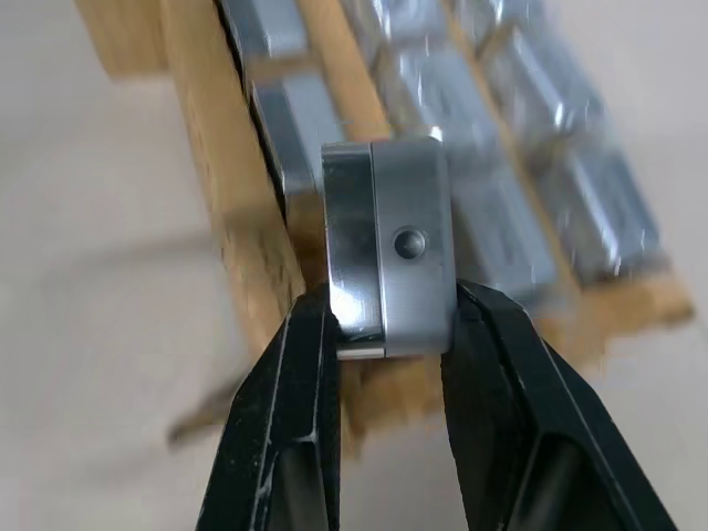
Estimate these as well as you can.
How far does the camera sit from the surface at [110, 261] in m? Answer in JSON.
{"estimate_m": 0.141}
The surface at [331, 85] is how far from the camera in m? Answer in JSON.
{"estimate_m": 0.126}
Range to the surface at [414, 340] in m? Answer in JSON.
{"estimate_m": 0.081}
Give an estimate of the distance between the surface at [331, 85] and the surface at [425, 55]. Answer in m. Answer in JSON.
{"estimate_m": 0.032}
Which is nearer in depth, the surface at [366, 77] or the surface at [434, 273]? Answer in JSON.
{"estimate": "surface at [434, 273]"}
